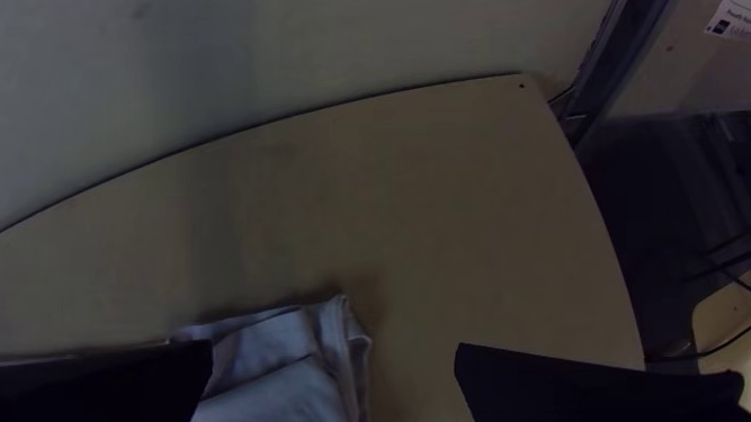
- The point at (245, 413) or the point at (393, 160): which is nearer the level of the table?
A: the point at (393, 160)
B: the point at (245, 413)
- A
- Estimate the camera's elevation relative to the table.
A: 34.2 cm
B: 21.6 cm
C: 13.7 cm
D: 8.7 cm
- A
